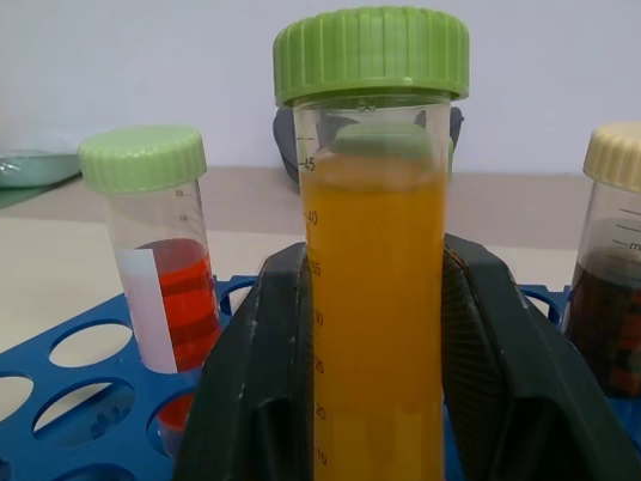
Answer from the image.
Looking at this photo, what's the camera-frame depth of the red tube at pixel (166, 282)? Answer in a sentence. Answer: The distance between the camera and the red tube at pixel (166, 282) comes out to 13.8cm.
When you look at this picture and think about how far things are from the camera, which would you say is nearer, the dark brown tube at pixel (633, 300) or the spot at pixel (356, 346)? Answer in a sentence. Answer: Of the spot at pixel (356, 346) and the dark brown tube at pixel (633, 300), the one nearer the lens is the spot at pixel (356, 346).
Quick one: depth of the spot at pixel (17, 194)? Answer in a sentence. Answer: The spot at pixel (17, 194) appears at a camera distance of 50.0cm.
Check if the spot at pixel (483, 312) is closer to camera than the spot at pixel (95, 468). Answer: yes
